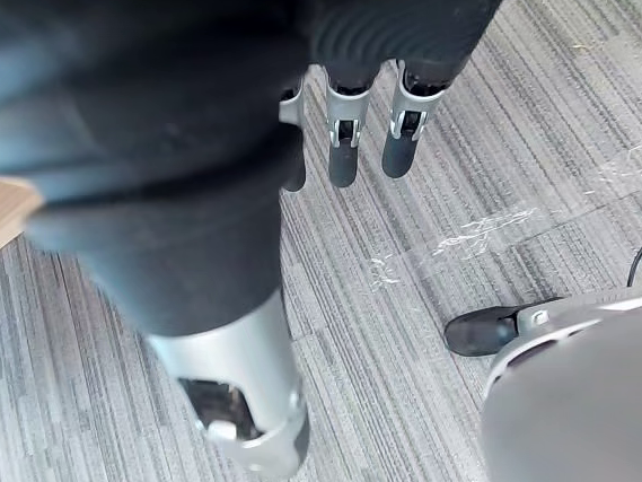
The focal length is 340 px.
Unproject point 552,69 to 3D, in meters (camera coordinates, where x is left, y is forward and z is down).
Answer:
(-0.370, 0.583, -0.274)

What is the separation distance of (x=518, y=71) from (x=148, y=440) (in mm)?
1025

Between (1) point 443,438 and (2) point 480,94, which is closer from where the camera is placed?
(1) point 443,438

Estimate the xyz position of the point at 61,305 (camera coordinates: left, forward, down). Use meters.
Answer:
(0.720, 0.906, 0.178)

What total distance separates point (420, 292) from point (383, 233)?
12.3cm

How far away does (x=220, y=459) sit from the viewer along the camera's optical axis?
2.165 ft

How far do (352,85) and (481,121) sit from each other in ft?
1.828

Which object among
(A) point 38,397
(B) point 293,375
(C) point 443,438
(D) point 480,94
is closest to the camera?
(B) point 293,375

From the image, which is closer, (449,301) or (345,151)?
(345,151)

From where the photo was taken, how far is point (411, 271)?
598 mm

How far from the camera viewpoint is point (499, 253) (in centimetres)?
56.1

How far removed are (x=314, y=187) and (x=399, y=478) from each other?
536 millimetres

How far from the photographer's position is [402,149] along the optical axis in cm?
16.9

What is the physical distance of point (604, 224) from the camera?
527 mm

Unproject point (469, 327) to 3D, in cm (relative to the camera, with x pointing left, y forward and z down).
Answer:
(-22.9, 53.4, 13.5)

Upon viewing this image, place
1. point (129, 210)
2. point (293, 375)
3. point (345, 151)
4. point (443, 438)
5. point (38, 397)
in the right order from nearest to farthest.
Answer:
point (129, 210) → point (293, 375) → point (345, 151) → point (443, 438) → point (38, 397)

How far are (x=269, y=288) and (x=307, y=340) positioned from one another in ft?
1.989

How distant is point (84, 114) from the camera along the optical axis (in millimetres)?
42

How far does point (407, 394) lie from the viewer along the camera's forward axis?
0.572 meters

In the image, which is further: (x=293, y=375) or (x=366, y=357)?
(x=366, y=357)

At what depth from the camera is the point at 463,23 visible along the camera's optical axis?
79mm

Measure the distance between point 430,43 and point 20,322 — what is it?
131.1cm

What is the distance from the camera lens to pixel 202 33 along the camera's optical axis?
48 mm
